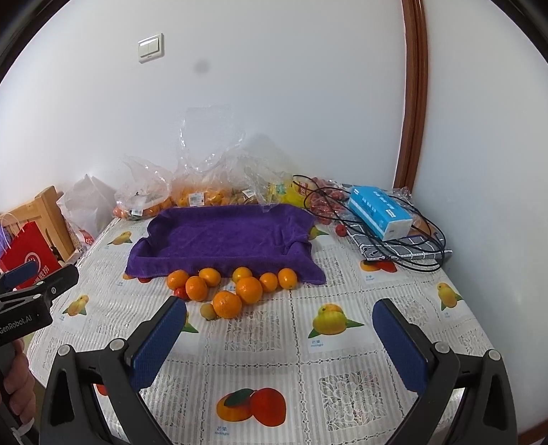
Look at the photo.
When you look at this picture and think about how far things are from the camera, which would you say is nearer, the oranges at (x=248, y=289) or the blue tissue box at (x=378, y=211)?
The oranges, I think.
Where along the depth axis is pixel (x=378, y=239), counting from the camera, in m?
Roughly 0.449 m from the viewpoint.
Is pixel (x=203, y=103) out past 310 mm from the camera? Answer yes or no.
yes
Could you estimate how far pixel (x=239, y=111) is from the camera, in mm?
Looks like 584 mm.
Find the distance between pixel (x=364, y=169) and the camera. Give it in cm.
Approximately 68.5 cm.
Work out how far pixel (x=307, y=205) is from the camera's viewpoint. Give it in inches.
Pixel (x=307, y=205) sits about 22.8 in away.
